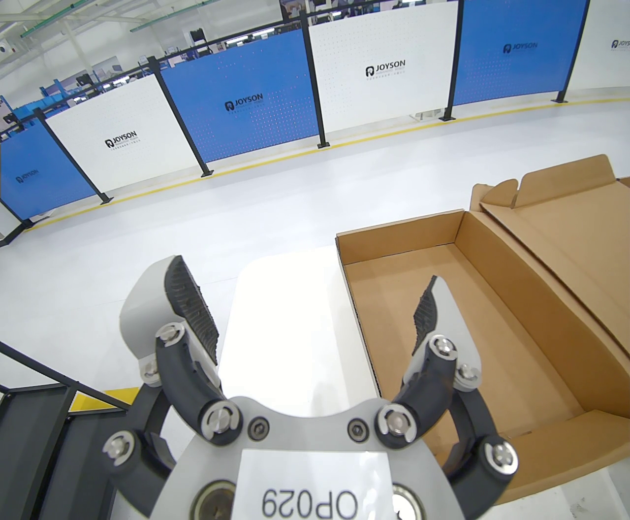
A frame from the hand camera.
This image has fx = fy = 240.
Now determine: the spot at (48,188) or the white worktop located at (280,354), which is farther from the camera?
the spot at (48,188)

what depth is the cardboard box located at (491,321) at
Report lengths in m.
approx. 0.30 m

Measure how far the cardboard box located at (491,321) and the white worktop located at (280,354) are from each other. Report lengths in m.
approx. 0.28 m

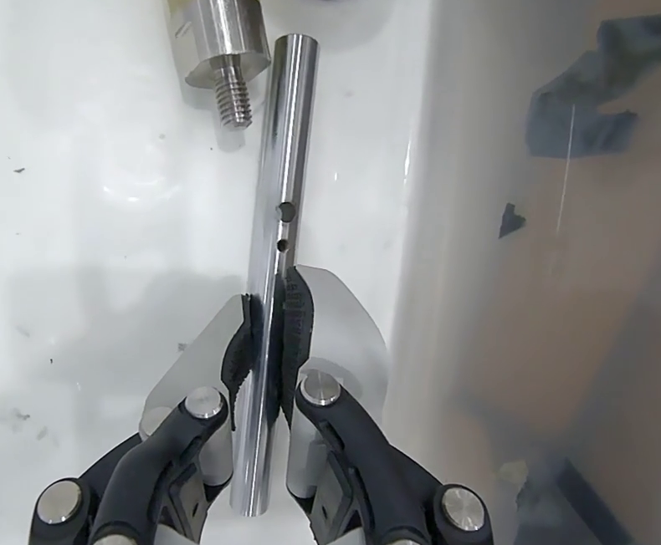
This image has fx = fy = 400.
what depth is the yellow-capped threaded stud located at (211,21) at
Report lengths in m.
approx. 0.10 m

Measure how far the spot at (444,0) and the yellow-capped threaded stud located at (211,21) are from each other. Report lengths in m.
approx. 0.08 m

